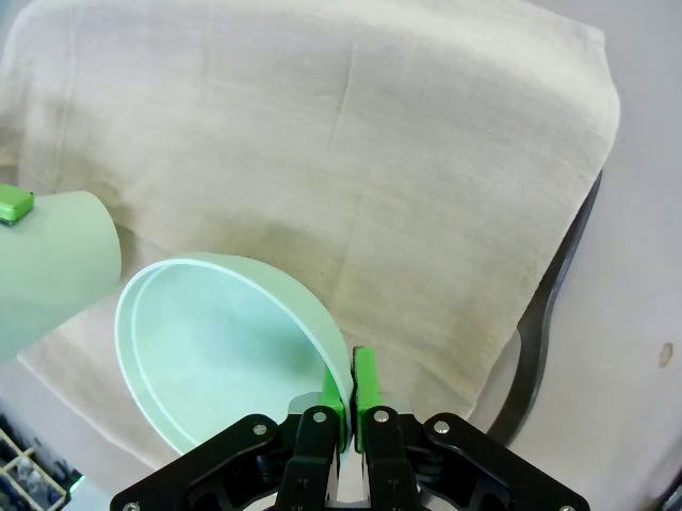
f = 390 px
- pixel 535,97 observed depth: 135 millimetres
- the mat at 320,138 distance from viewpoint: 175 millimetres
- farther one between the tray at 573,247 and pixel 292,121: pixel 292,121
